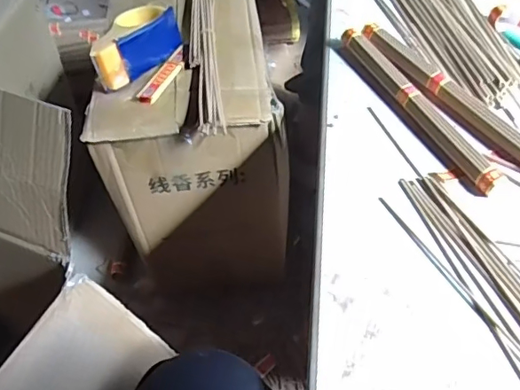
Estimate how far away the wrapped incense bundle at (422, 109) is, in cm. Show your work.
Edges: (341, 35), (492, 188)
True size ≈ 25.9 cm
Size in pixels = √((492 − 341)² + (188 − 35)²) = 215 px
Focal length ≈ 510 px
Depth = focal length × true size / size in pixels = 510 × 25.9 / 215 = 61.4 cm
